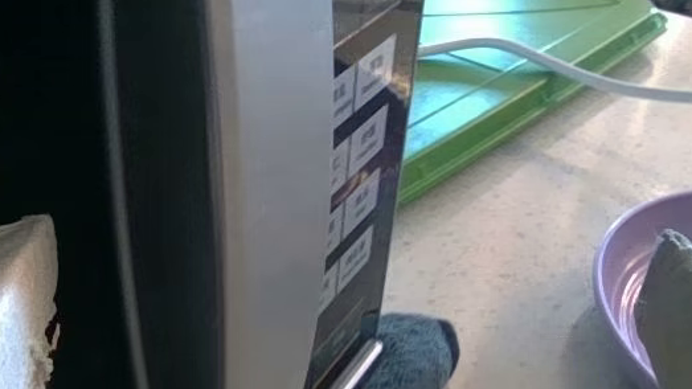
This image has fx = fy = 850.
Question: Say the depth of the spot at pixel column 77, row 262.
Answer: 136 mm

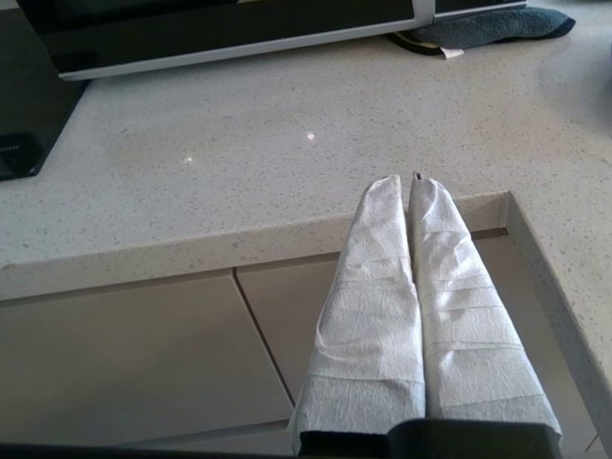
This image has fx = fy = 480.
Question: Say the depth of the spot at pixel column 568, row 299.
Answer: 264 mm

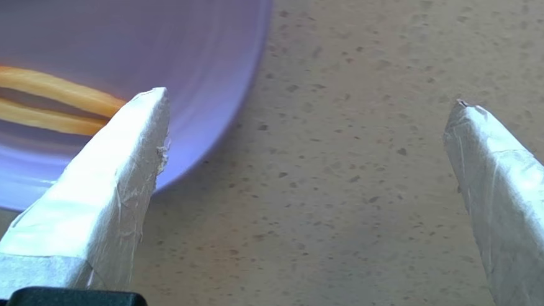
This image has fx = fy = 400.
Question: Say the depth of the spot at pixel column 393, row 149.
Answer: 170 mm

